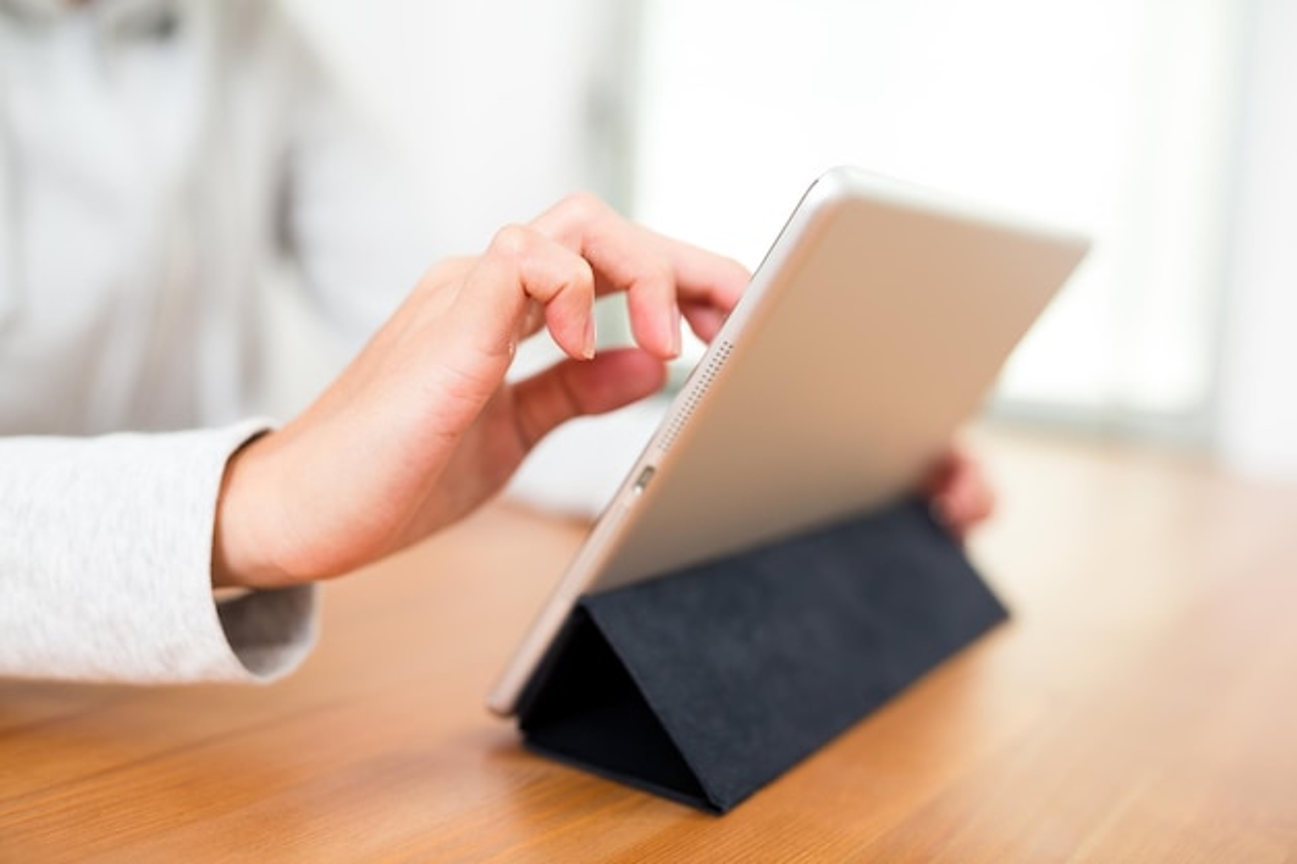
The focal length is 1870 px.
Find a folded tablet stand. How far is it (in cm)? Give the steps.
Pixel: (755, 655)
Opposite edges: (527, 742), (974, 572)
Size in pixels = √((974 − 527)² + (742 − 572)²) = 478 px
Actual size ≈ 13.4 cm
Distance from the camera = focal length × actual size ÷ size in pixels = 1870 × 13.4 ÷ 478 = 52.4 cm
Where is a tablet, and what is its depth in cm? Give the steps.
Pixel: (819, 384)
Opposite edges: (487, 699), (1018, 218)
Size in pixels = √((1018 − 487)² + (699 − 218)²) = 716 px
Actual size ≈ 19.6 cm
Distance from the camera = focal length × actual size ÷ size in pixels = 1870 × 19.6 ÷ 716 = 51.2 cm
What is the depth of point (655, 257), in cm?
51.5
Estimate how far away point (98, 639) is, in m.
0.49
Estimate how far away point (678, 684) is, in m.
0.49
